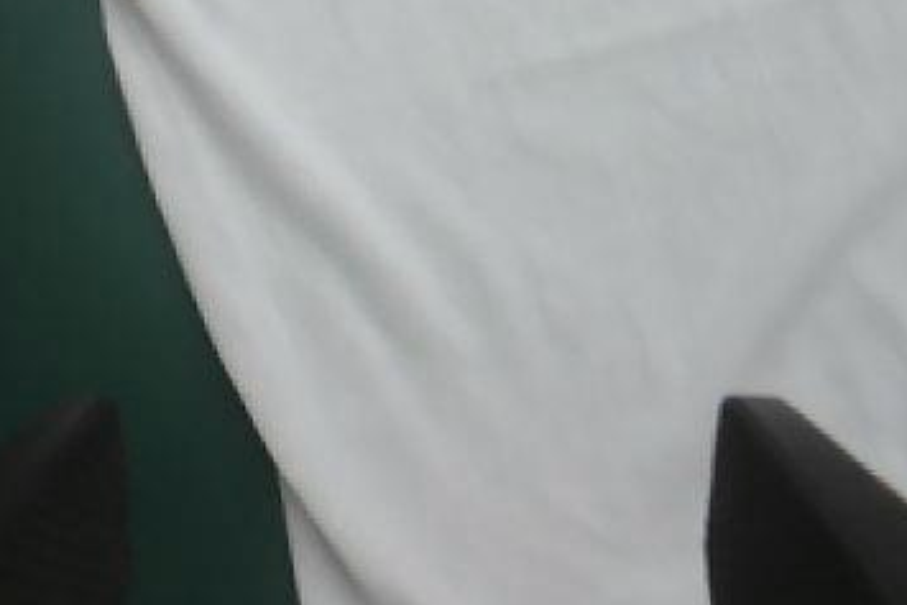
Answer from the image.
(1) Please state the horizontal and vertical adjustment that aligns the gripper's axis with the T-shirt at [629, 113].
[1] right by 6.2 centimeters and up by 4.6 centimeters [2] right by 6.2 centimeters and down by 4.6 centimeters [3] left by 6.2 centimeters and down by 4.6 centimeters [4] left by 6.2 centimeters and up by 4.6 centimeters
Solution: 2
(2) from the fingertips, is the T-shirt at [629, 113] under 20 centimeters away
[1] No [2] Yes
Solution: 1
